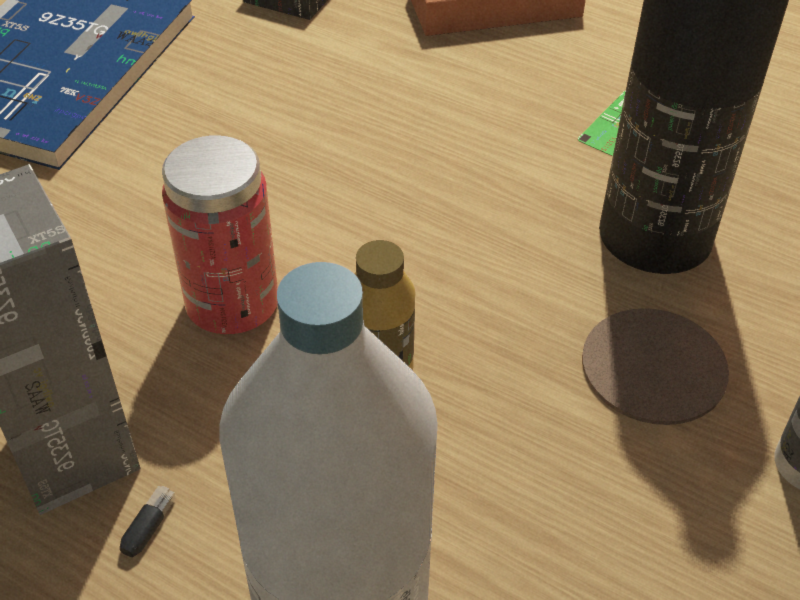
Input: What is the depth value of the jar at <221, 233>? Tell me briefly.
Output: 0.699 m or so.
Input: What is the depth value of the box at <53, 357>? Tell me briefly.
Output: 0.595 m or so.
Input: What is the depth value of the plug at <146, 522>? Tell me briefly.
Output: 0.663 m or so.
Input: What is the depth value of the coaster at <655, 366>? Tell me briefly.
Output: 0.757 m or so.
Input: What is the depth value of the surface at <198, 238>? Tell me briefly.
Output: 0.702 m or so.
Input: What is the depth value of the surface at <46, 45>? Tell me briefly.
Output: 0.978 m or so.
